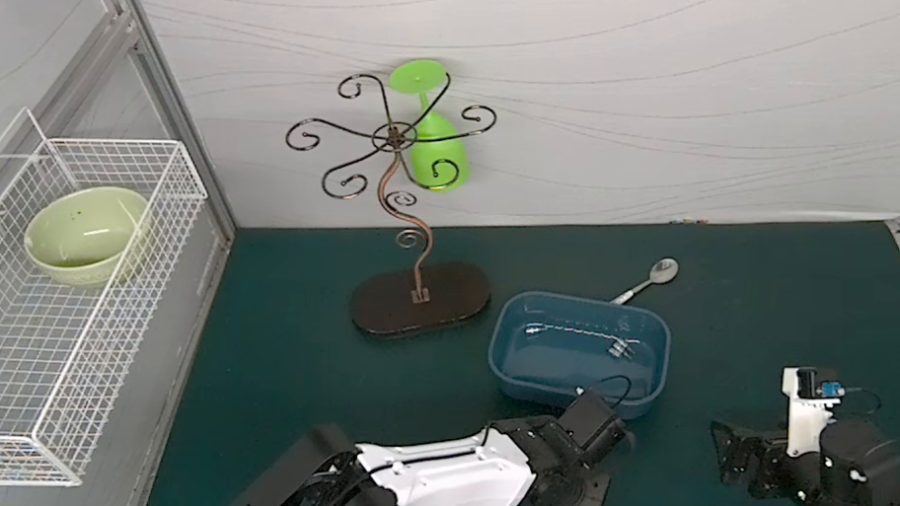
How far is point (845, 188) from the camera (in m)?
1.222
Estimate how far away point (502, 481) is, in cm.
62.0
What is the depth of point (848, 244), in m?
1.227
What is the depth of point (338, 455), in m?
0.499
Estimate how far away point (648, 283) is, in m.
1.162
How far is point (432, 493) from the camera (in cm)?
53.5
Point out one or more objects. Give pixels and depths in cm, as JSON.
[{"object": "green plastic goblet", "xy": [438, 161], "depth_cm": 84.6}, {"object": "metal spoon", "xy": [664, 269], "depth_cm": 116.2}, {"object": "dark metal scroll cup stand", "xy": [393, 309], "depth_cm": 109.3}, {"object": "blue plastic storage box", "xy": [540, 344], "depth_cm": 110.5}]
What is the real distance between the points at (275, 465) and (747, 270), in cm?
86.3
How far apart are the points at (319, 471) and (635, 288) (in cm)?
72.8
